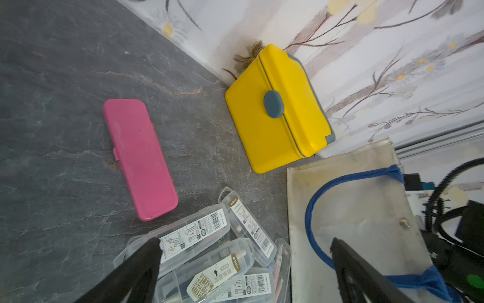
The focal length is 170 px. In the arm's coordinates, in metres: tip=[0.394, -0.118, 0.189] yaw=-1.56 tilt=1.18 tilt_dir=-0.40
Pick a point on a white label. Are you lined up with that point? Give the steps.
White label: at (179, 240)
Going straight down, the gripper lands at: (147, 253)
Gap right in the picture ≈ 0.019 m
Gap up in the picture ≈ 0.011 m
Picture right, in the arm's axes = (cos(yaw), sin(yaw)) = (cos(-1.56), sin(-1.56)) = (0.011, -1.000)
Picture up, in the arm's axes = (-sin(yaw), cos(yaw)) = (1.000, 0.011)
Move = gap right × picture right + gap up × picture up = 0.019 × (0.011, -1.000) + 0.011 × (1.000, 0.011) = (0.011, -0.019) m
Goal = tip + move = (0.394, -0.118) + (0.011, -0.019) = (0.405, -0.137) m
Distance to move = √(0.011² + (-0.019)²) = 0.022 m
Lined up (within 0.02 m)? 0.022 ≥ 0.02, so no
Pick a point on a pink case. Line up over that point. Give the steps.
Pink case: at (137, 150)
Going straight down, the gripper lands at: (147, 253)
Gap right in the picture ≈ -0.047 m
Gap up in the picture ≈ 0.107 m
Picture right, in the arm's axes = (cos(yaw), sin(yaw)) = (cos(-1.56), sin(-1.56)) = (0.011, -1.000)
Picture up, in the arm's axes = (-sin(yaw), cos(yaw)) = (1.000, 0.011)
Move = gap right × picture right + gap up × picture up = -0.047 × (0.011, -1.000) + 0.107 × (1.000, 0.011) = (0.106, 0.048) m
Goal = tip + move = (0.394, -0.118) + (0.106, 0.048) = (0.500, -0.070) m
Distance to move = √(0.106² + 0.048²) = 0.116 m
Already lined up (within 0.02 m)? 0.116 ≥ 0.02, so no
